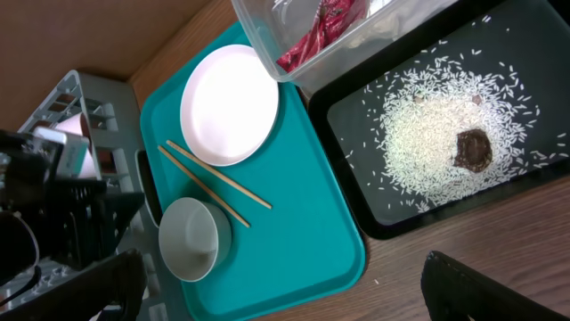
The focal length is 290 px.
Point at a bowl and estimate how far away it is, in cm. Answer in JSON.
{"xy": [194, 230], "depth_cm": 46.8}
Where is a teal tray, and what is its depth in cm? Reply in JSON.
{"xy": [294, 263], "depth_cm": 38.7}
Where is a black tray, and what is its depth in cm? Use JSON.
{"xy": [531, 47], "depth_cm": 28.3}
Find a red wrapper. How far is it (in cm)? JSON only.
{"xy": [329, 30], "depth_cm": 32.2}
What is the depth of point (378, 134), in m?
0.348
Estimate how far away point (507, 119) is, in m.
0.287
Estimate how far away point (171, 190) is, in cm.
50.5
